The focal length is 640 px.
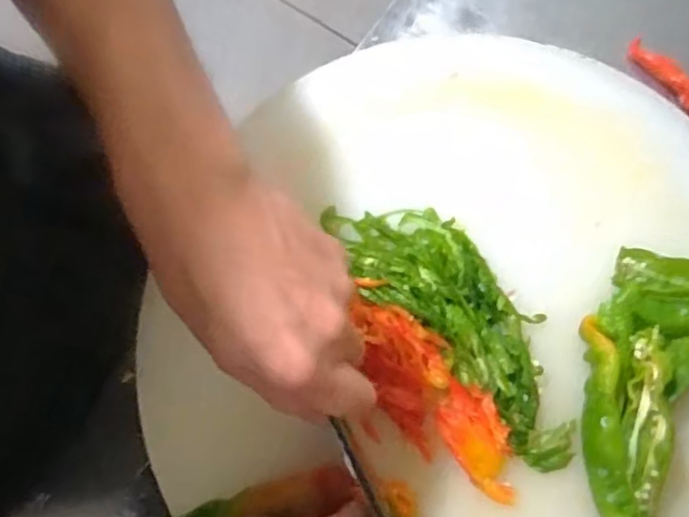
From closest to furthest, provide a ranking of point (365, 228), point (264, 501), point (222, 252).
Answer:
point (222, 252)
point (264, 501)
point (365, 228)

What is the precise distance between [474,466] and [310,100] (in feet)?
0.86

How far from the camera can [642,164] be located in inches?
16.44

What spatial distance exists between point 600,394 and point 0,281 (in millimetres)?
369

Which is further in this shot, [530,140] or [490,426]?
[530,140]

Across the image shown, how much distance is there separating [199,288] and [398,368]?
0.15 meters

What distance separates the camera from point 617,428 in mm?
352

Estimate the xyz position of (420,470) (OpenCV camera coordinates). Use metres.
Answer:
(0.047, 0.129, 0.380)

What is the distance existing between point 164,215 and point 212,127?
4.4 cm

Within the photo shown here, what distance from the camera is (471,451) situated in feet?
1.23

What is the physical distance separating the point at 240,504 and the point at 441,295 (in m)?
0.17

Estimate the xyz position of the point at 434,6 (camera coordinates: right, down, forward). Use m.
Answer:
(0.084, -0.230, 0.587)

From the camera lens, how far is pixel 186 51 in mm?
288

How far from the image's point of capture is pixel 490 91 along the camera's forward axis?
437 millimetres

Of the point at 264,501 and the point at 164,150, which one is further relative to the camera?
the point at 264,501

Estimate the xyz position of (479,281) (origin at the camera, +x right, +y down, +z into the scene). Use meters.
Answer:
(0.085, 0.014, 0.394)

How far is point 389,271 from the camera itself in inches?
15.92

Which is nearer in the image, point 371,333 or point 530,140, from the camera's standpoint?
point 371,333

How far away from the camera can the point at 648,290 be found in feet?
1.26

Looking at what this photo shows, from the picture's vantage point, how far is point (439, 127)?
17.30 inches

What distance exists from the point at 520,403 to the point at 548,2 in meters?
0.38

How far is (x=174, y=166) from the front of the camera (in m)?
0.28

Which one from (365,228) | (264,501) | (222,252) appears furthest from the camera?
(365,228)
